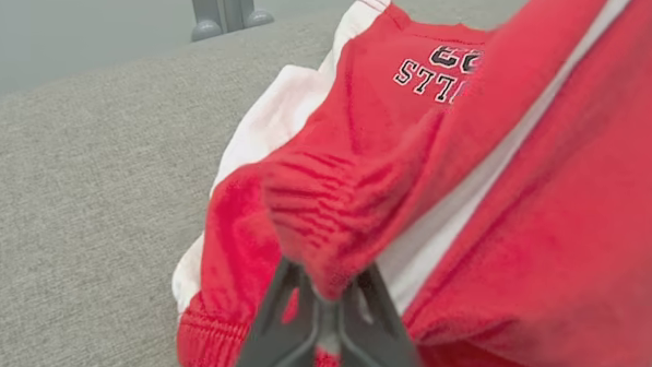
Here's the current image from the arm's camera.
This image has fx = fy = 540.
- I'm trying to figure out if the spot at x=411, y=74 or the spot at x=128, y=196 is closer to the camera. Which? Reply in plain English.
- The spot at x=128, y=196 is nearer the lens.
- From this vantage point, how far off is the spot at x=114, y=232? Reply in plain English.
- 24.3 cm.
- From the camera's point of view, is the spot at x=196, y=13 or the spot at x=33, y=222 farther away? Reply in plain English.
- The spot at x=196, y=13 is the more distant one.
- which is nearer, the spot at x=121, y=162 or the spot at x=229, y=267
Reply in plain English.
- The spot at x=229, y=267 is the nearer one.
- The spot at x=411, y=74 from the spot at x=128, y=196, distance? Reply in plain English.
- Approximately 17.1 cm.
